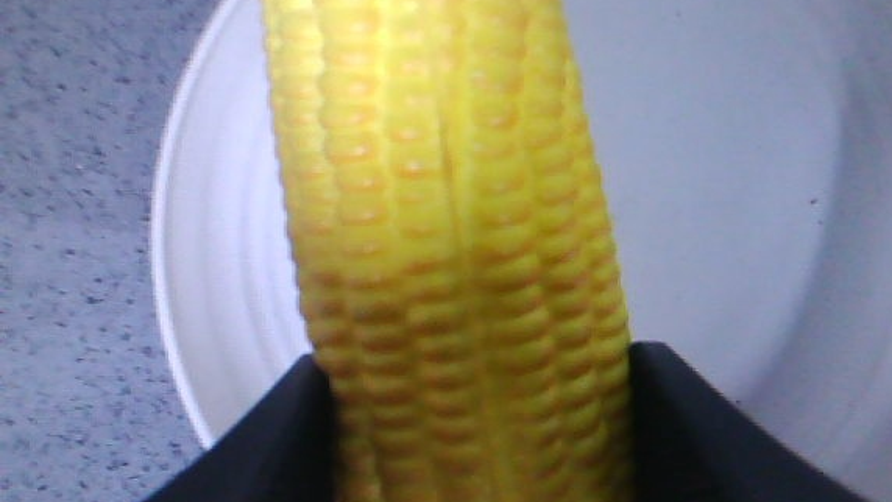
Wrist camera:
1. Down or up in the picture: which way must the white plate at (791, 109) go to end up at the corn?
down
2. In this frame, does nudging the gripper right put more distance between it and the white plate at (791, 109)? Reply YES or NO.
NO
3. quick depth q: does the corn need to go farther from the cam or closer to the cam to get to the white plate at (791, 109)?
farther
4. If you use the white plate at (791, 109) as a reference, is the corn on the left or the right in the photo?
left
